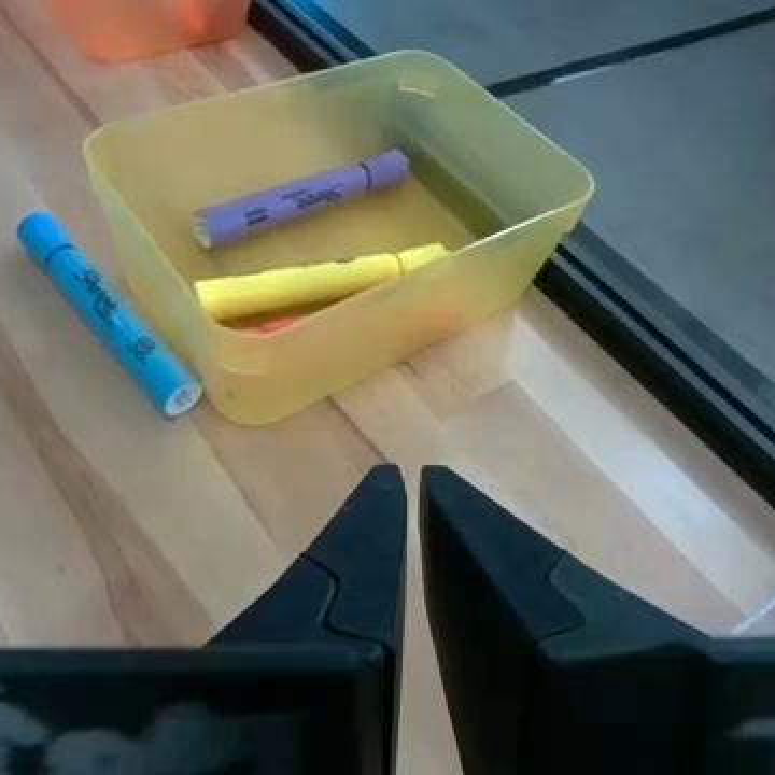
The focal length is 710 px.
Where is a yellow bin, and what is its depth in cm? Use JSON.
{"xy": [494, 194], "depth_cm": 34.9}
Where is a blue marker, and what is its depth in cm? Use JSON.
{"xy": [173, 388], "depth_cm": 26.5}
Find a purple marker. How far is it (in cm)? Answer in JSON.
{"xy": [235, 218], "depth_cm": 32.6}
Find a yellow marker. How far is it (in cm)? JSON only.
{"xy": [278, 289], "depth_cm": 30.3}
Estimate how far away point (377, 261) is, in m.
0.321
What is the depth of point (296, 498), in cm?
26.3
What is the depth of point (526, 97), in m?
2.083
